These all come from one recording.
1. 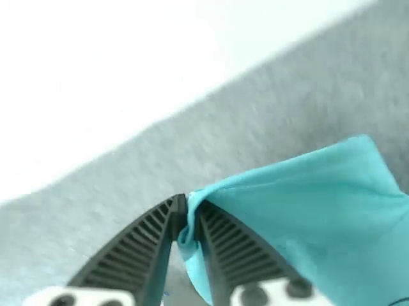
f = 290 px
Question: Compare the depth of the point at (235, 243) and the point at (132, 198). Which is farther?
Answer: the point at (132, 198)

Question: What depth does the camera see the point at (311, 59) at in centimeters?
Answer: 42.2 centimetres

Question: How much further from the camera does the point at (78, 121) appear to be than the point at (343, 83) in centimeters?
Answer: 6.0 centimetres

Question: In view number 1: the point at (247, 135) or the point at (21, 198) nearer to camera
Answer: the point at (247, 135)

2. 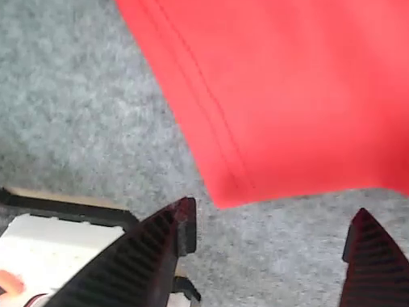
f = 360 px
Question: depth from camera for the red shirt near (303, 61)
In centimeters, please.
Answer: 10.9 centimetres

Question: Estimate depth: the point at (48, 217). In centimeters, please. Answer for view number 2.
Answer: 17.7 centimetres

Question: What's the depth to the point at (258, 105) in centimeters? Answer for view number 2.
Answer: 12.1 centimetres

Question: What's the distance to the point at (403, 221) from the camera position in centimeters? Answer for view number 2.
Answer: 14.0 centimetres

